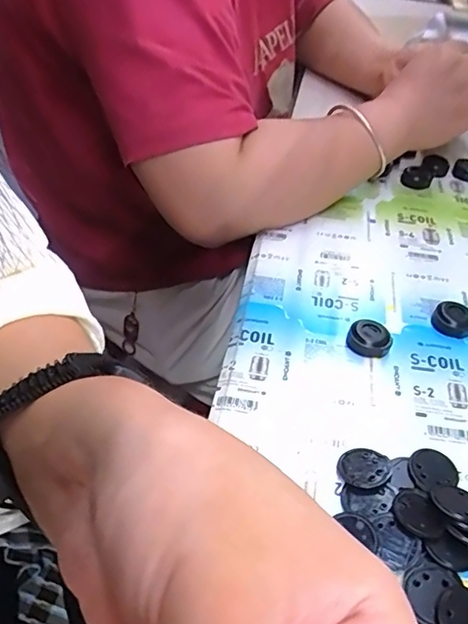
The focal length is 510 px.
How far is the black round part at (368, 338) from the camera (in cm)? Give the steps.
Opposite edges: (345, 340), (392, 340)
Real size ≈ 3.3 cm
Apparent size = 392 − 345 = 47 px
Distance = focal length × real size / apparent size = 510 × 3.3 / 47 = 35.8 cm
